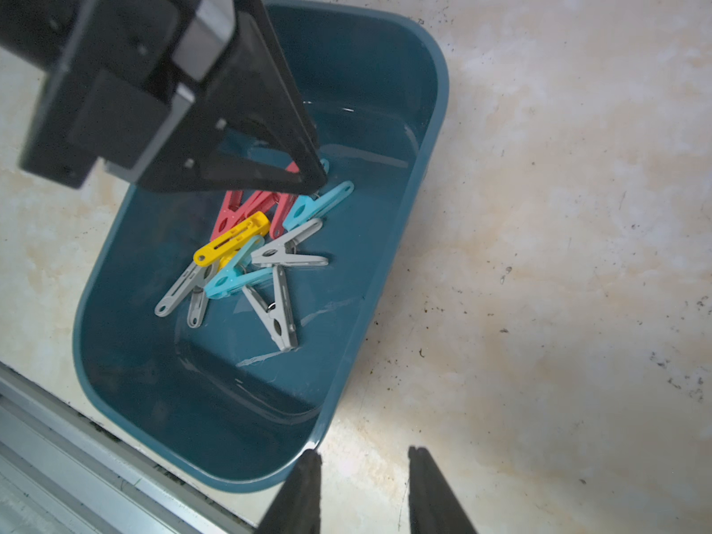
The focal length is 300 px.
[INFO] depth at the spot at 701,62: 7.0 in
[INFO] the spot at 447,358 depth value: 7.2 in
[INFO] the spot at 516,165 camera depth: 7.6 in
